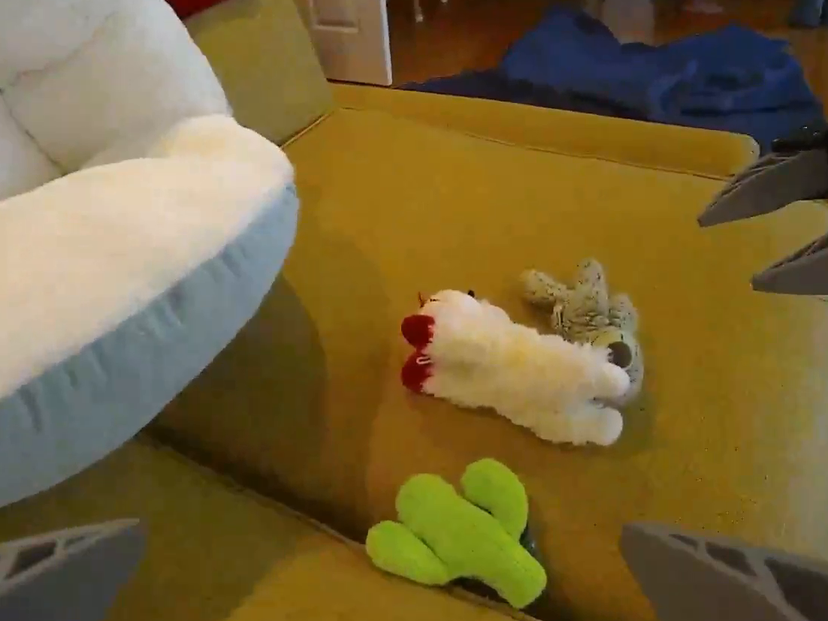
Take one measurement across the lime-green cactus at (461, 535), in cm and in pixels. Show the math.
Physical span ≈ 7.9 cm
Edge pixels: (450, 582), (481, 459)
Span in the image = √((481 − 450)² + (582 − 459)²) = 127 px
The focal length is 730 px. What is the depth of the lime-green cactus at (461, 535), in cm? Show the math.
Distance from the camera = focal length × physical span ÷ span in the image = 730 × 7.9 ÷ 127 = 45.4 cm
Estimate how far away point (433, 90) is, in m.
2.62
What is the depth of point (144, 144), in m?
0.60
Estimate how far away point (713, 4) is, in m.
3.26
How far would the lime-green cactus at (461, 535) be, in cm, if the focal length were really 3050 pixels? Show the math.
Distance from the camera = focal length × physical span ÷ span in the image = 3050 × 7.9 ÷ 127 = 189.7 cm
